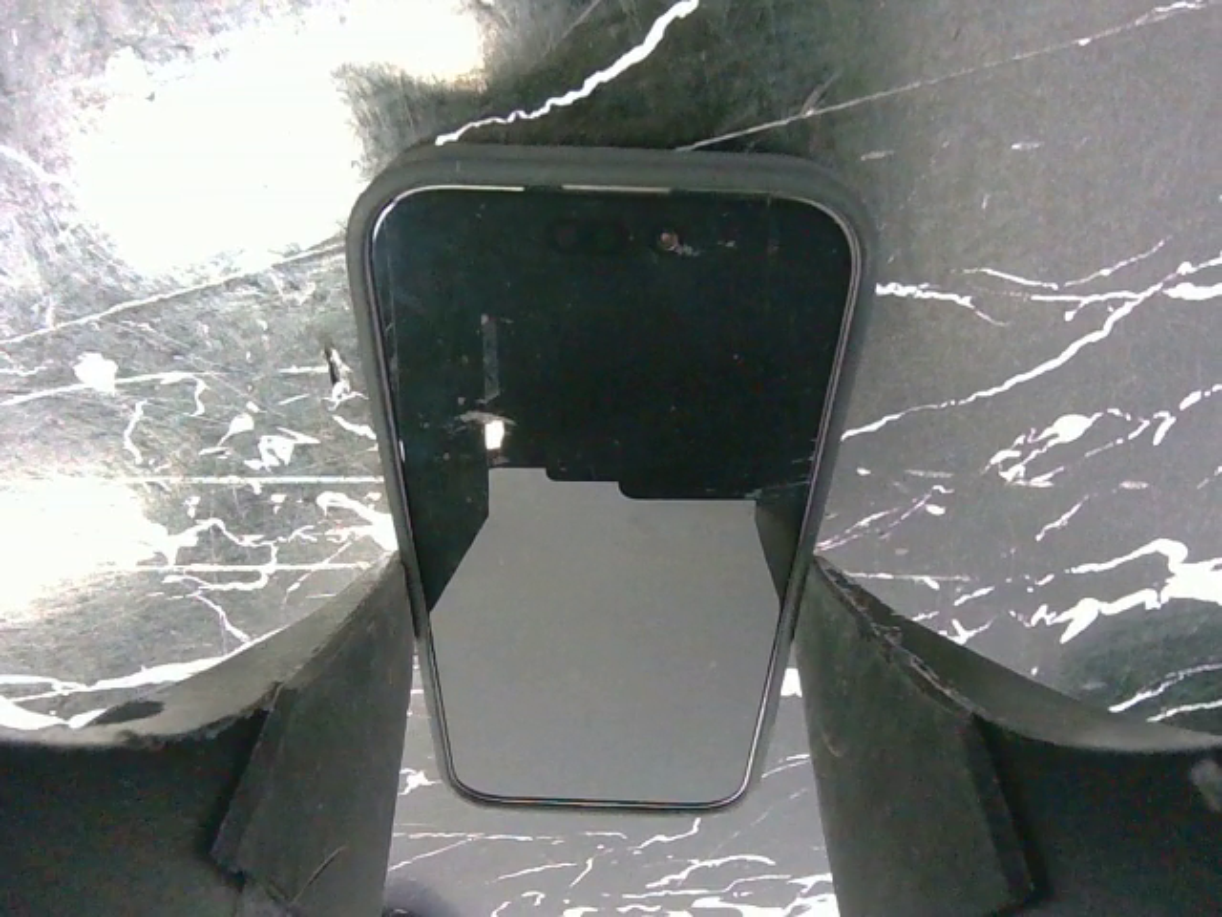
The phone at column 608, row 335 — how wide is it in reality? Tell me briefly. Close to 7.4 cm.
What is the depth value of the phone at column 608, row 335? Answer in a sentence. The phone at column 608, row 335 sits about 11.1 cm away.
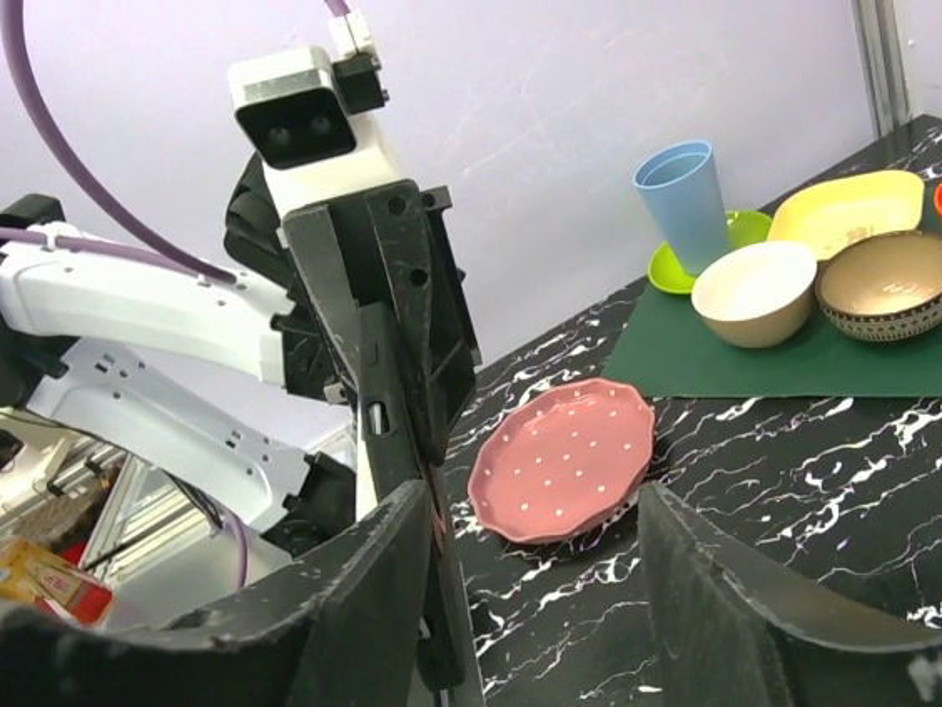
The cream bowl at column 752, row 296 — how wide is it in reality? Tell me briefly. Close to 11.2 cm.
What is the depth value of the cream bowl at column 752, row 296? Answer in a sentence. The cream bowl at column 752, row 296 sits about 64.0 cm away.
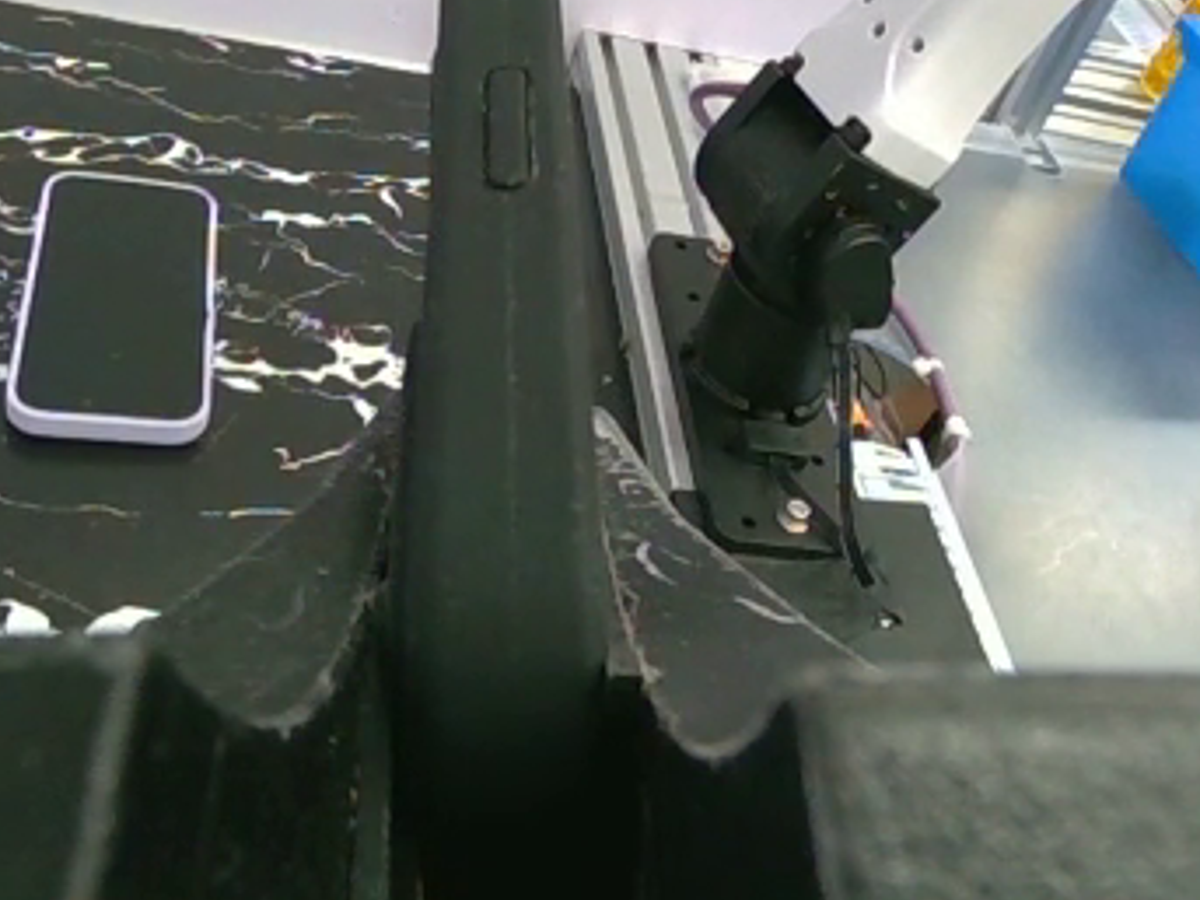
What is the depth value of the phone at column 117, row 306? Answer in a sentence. The phone at column 117, row 306 sits about 55.6 cm away.
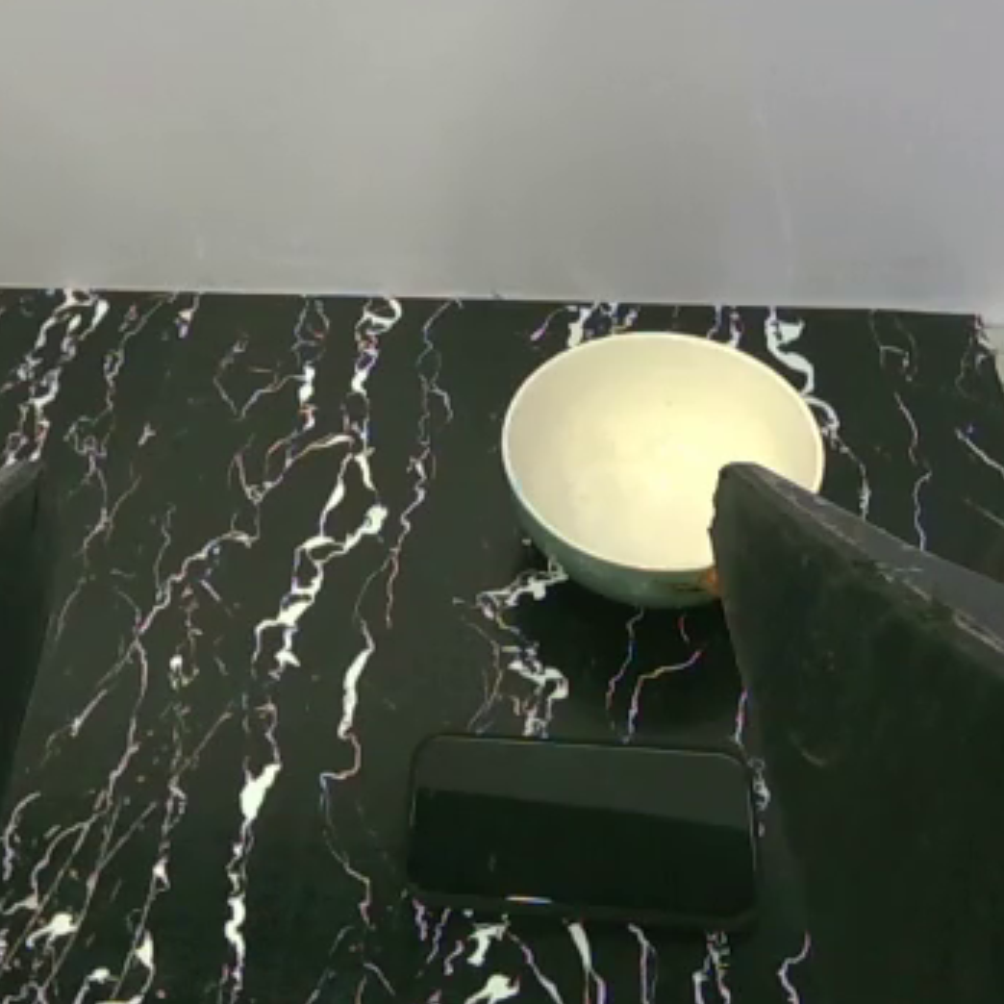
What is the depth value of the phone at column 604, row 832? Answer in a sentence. The phone at column 604, row 832 sits about 49.0 cm away.
